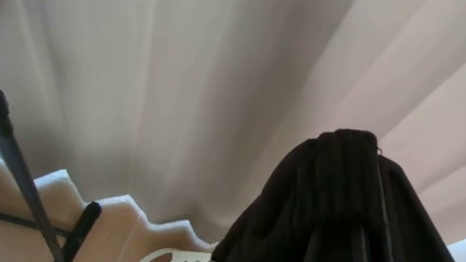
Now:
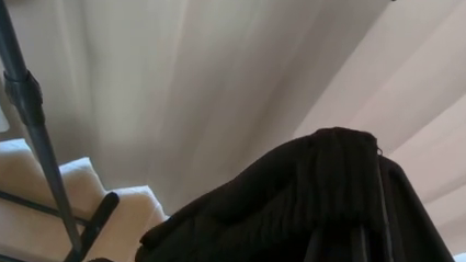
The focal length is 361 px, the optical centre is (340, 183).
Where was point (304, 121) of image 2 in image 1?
[285, 119]
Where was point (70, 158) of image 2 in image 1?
[46, 170]
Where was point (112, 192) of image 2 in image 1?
[93, 202]
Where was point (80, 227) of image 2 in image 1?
[61, 239]
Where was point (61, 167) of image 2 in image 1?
[37, 179]
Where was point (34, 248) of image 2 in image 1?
out of view
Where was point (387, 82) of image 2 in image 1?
[362, 78]
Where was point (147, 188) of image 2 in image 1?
[129, 196]
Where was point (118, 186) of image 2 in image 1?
[99, 197]
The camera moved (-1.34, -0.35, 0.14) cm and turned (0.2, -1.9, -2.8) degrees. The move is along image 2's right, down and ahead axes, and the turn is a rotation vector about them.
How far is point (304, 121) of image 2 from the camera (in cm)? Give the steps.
In image 1: (285, 119)
Lens distortion: small
With the camera's turn undone = (285, 119) rotated by (-0.2, 1.9, 2.8) degrees = (300, 118)
Disparity in x = 300 - 304 = -4 px, too small to triangulate
Depth by eye ≈ 67.7 cm
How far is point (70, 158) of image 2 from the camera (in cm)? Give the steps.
In image 1: (46, 170)
Lens distortion: too large to triangulate
Depth by eye ≈ 110.2 cm
